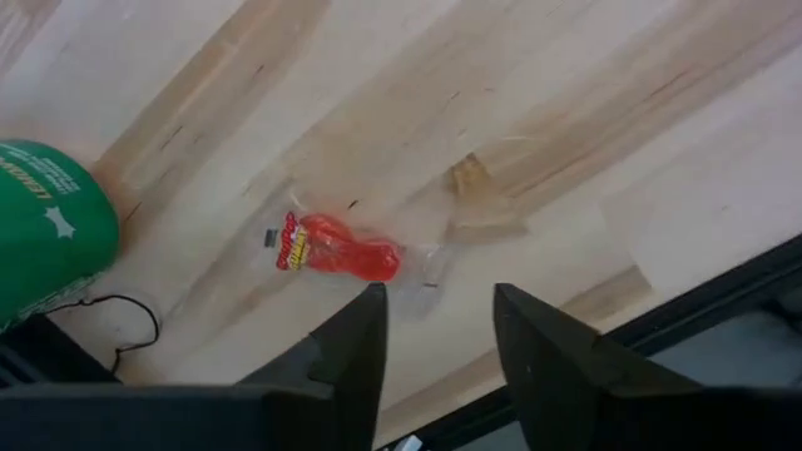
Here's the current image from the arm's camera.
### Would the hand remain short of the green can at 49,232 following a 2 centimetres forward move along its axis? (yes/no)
Yes

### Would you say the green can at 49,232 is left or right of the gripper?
Left

